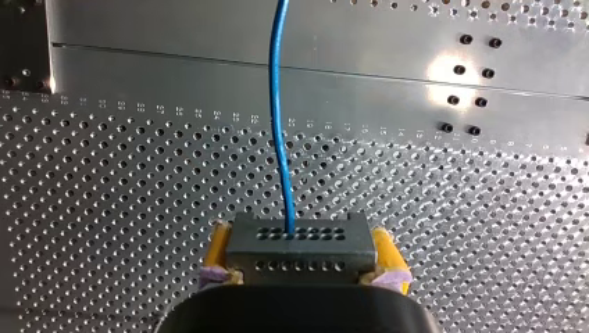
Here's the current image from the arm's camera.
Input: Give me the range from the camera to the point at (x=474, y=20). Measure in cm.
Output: 41.7 centimetres.
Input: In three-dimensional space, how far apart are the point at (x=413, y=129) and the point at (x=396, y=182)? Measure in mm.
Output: 62 millimetres.
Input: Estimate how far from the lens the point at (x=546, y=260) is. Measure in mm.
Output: 502 millimetres.
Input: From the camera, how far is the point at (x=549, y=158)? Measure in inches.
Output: 18.2 inches.
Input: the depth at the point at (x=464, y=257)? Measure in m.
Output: 0.500 metres.
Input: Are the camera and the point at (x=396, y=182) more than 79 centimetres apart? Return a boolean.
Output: False
